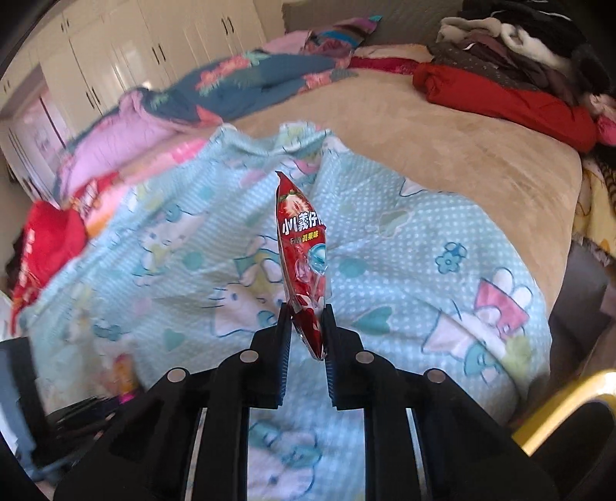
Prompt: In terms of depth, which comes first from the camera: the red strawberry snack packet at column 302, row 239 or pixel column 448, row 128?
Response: The red strawberry snack packet at column 302, row 239

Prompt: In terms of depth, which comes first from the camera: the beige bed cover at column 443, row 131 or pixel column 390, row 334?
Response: Pixel column 390, row 334

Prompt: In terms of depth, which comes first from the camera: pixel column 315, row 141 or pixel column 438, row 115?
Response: Pixel column 315, row 141

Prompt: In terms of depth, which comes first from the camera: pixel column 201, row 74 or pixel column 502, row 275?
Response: Pixel column 502, row 275

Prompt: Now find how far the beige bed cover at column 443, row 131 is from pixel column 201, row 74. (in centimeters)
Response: 85.8 cm

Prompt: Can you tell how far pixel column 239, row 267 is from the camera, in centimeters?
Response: 21.2 cm

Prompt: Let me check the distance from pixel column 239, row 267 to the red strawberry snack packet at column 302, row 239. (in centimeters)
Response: 11.3 cm

